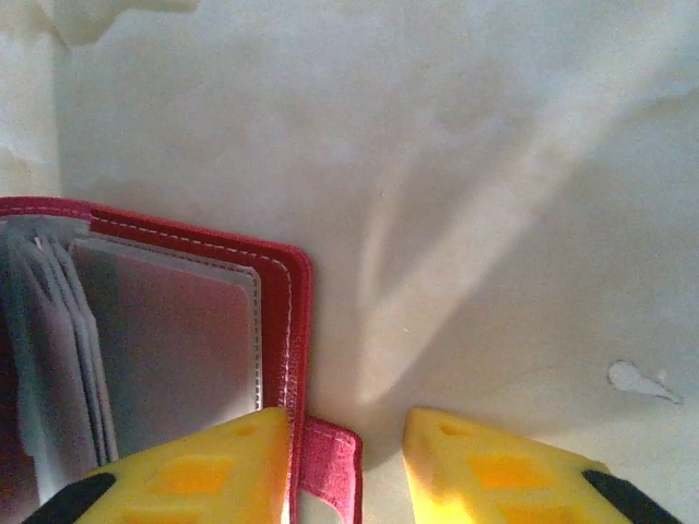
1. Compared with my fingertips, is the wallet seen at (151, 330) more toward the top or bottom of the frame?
The wallet seen at (151, 330) is closer to the top edge than the fingertips.
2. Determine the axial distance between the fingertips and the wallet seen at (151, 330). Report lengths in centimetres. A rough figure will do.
About 2cm along the axis.
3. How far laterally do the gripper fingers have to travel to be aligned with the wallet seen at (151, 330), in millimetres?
Estimate: 49mm to the left.
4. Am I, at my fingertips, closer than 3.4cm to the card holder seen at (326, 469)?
Yes.
